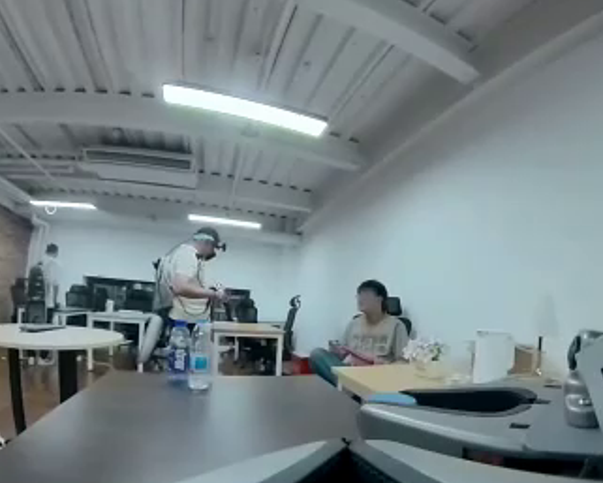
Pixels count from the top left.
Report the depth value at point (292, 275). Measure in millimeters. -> Maybe 5508 mm.
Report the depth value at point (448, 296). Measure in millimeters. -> Maybe 2002 mm.
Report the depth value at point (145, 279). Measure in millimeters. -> Maybe 4962 mm.
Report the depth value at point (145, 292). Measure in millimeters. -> Maybe 5079 mm.
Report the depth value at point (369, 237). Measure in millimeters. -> Maybe 3319 mm.
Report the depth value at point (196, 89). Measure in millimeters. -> Maybe 1921 mm.
